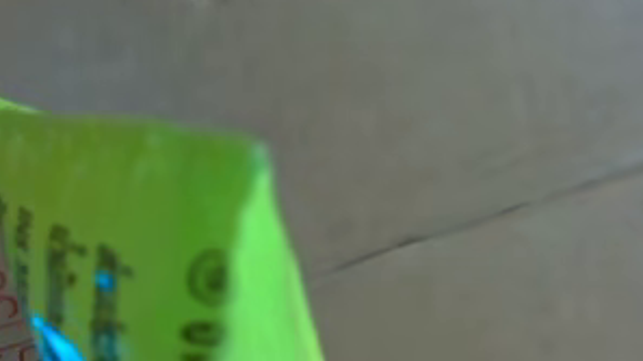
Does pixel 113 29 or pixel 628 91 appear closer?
pixel 113 29

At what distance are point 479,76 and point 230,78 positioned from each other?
0.072m

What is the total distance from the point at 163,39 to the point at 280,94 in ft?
0.125

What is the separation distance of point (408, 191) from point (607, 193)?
0.059m

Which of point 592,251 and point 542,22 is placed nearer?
point 542,22

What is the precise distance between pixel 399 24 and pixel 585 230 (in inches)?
3.44

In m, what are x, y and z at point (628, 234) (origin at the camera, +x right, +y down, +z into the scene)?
(0.092, 0.017, 0.237)

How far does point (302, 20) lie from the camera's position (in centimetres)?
20.6

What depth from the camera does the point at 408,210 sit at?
226 millimetres

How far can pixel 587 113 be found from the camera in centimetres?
22.3

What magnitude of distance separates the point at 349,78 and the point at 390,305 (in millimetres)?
76

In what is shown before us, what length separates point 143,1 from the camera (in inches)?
7.88

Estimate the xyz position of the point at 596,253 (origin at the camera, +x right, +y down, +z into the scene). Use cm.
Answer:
(8.4, 2.3, 23.7)

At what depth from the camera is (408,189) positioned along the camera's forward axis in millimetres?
224

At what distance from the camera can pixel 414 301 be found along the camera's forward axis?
0.774ft

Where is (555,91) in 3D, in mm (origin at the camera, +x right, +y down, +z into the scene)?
(65, -25, 220)

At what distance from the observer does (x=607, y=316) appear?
24.5 cm

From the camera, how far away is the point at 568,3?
21.3cm

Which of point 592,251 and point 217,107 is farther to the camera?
point 592,251

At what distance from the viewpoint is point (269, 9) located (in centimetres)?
20.4

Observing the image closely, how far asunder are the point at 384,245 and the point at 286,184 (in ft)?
0.121
